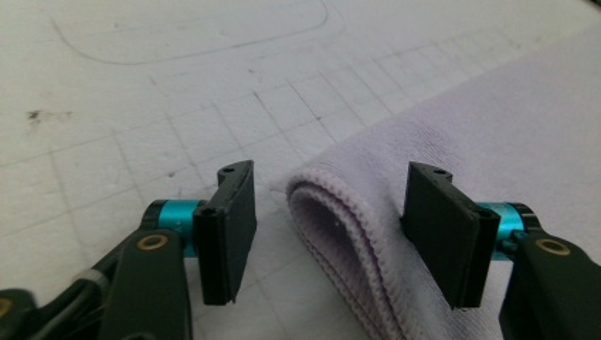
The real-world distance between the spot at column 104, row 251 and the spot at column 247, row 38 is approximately twelve centimetres.
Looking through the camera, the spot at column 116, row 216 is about ten centimetres away.
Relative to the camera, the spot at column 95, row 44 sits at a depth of thirteen centimetres.
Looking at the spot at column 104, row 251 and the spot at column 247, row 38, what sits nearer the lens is the spot at column 104, row 251.
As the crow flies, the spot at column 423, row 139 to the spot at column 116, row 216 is thirteen centimetres.
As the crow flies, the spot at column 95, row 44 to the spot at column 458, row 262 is sixteen centimetres.
